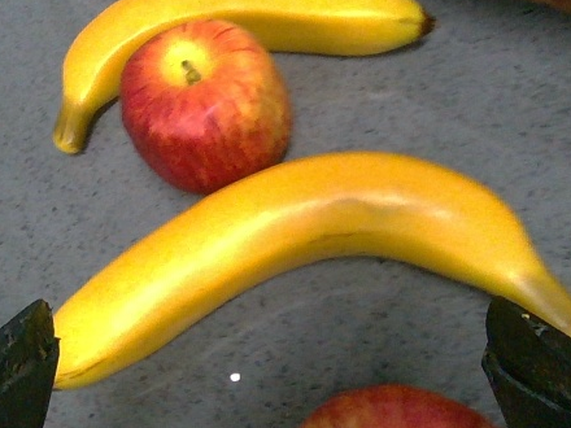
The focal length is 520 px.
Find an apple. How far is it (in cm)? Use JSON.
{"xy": [205, 104], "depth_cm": 19.2}
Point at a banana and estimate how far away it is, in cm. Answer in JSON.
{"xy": [389, 205], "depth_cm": 18.3}
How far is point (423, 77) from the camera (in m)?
0.251
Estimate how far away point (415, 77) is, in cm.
25.2
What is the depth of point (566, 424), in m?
0.077
